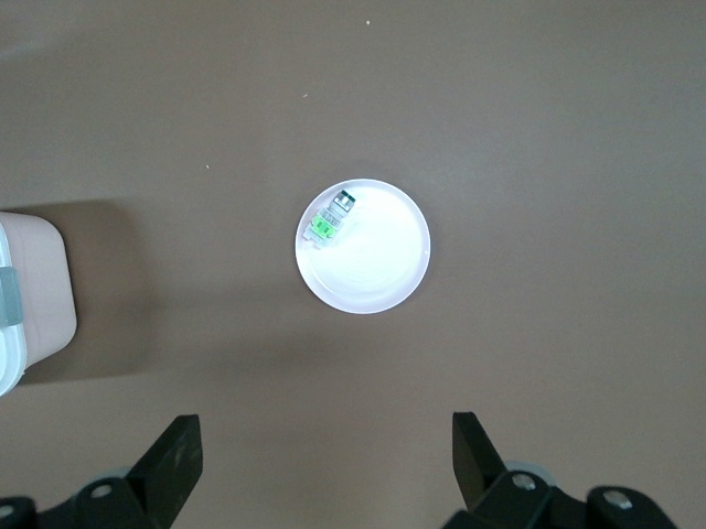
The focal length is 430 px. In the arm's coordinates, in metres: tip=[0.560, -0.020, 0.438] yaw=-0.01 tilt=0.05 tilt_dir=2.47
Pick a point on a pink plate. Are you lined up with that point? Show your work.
Pink plate: pixel (375, 271)
Where the gripper would land: (358, 282)
Error right in the picture ≈ 0.024 m
Error up in the picture ≈ 0.015 m
Picture right, in the arm's axes = (cos(yaw), sin(yaw)) = (cos(-0.01), sin(-0.01)) = (1.000, -0.010)
Picture up, in the arm's axes = (-sin(yaw), cos(yaw)) = (0.010, 1.000)
Move = error right * picture right + error up * picture up = 0.024 * (1.000, -0.010) + 0.015 * (0.010, 1.000) = (0.024, 0.015) m
Goal = tip + move = (0.560, -0.020) + (0.024, 0.015) = (0.584, -0.005) m
Distance to move = sqrt(0.024^2 + 0.015^2) = 0.028 m
Lined up (within 0.02 m)? 0.028 >= 0.02, so no
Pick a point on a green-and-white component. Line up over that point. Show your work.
Green-and-white component: pixel (330, 219)
Where the gripper would land: (358, 282)
Error right in the picture ≈ -0.036 m
Error up in the picture ≈ 0.088 m
Picture right, in the arm's axes = (cos(yaw), sin(yaw)) = (cos(-0.01), sin(-0.01)) = (1.000, -0.010)
Picture up, in the arm's axes = (-sin(yaw), cos(yaw)) = (0.010, 1.000)
Move = error right * picture right + error up * picture up = -0.036 * (1.000, -0.010) + 0.088 * (0.010, 1.000) = (-0.035, 0.088) m
Goal = tip + move = (0.560, -0.020) + (-0.035, 0.088) = (0.525, 0.068) m
Distance to move = sqrt((-0.035)^2 + 0.088^2) = 0.095 m
Lined up before the move (within 0.02 m)? 0.095 >= 0.02, so no
